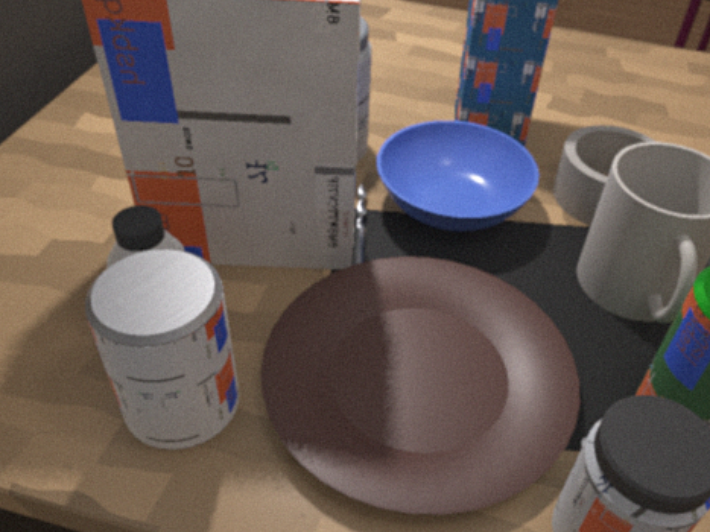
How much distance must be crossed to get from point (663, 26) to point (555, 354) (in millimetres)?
2504

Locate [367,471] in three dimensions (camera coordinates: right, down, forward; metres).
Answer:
(0.007, 0.126, 0.426)

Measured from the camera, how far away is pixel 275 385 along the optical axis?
470mm

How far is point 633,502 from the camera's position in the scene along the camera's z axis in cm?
32.9

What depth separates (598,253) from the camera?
0.529m

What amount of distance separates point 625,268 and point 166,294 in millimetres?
326

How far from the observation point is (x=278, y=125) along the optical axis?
47.7cm

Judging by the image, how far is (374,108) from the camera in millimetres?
746

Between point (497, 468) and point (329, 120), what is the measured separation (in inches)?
9.85

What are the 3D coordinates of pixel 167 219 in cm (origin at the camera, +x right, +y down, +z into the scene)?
(-14.0, -3.5, 53.8)

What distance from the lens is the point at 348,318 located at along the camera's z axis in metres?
0.522

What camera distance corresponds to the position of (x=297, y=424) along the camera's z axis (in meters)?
0.449

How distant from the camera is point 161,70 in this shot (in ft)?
1.484

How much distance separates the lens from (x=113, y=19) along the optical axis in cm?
43.0

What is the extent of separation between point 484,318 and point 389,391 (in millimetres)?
98

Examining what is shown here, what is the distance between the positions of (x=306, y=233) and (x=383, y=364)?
120mm

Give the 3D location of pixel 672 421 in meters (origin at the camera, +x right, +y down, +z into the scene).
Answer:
(0.162, 0.079, 0.348)
